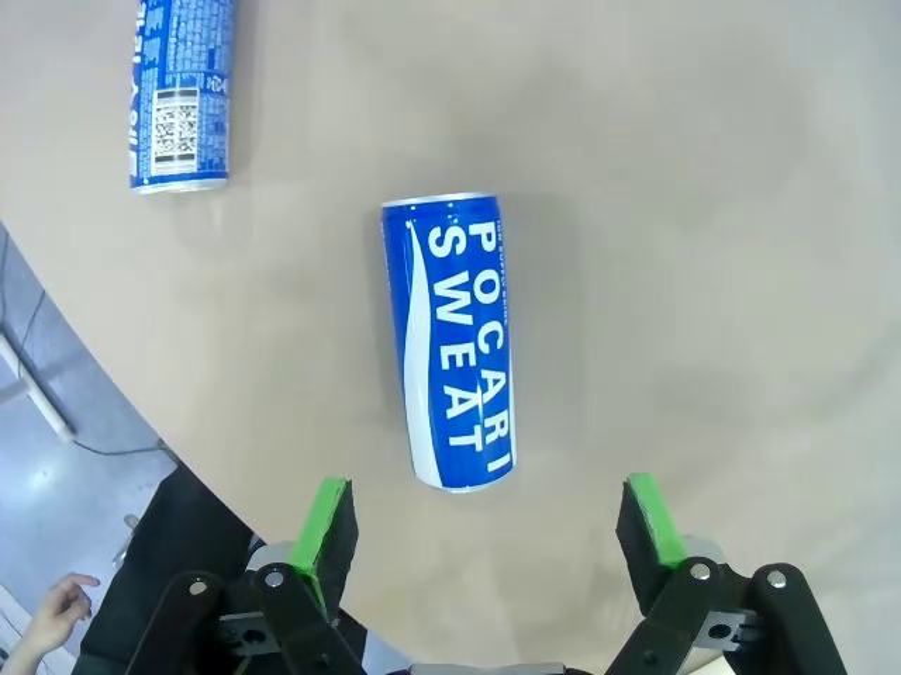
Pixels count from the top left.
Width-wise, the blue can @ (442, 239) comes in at 4.8cm.
